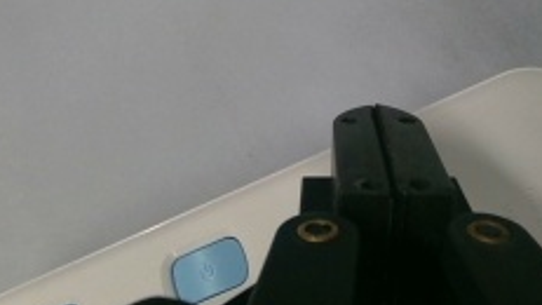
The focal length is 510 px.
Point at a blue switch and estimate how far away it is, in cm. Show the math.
Position in the image: (212, 268)
Edge pixels: (175, 285), (244, 256)
Span in pixels = √((244 − 175)² + (285 − 256)²) = 75 px
Physical span ≈ 1.8 cm
Distance = focal length × physical span ÷ span in pixels = 510 × 1.8 ÷ 75 = 12.2 cm
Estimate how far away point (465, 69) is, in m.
0.147
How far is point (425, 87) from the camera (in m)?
0.148
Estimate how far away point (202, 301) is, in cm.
11.4
